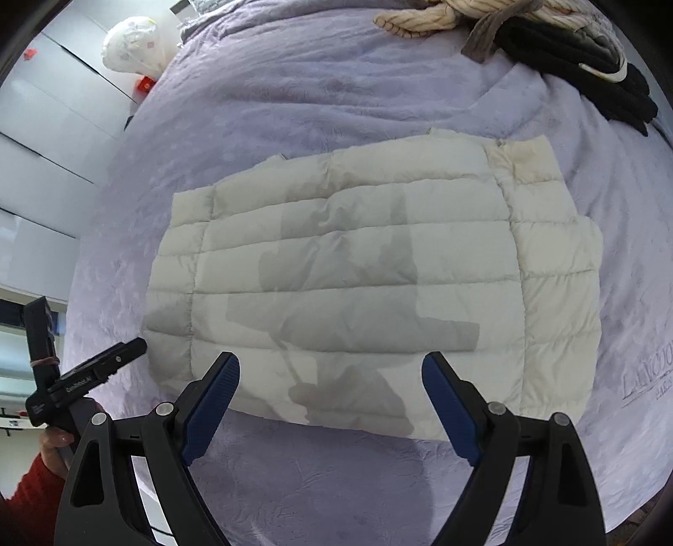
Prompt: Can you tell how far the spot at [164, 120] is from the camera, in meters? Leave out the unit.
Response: 0.503

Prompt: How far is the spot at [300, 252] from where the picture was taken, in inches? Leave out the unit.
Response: 8.3

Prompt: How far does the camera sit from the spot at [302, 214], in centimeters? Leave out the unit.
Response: 21.9

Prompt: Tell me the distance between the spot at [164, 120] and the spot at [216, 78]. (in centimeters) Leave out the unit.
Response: 18.8

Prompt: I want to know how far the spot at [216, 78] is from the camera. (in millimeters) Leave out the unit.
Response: 479

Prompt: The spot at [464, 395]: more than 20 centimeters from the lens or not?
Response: No

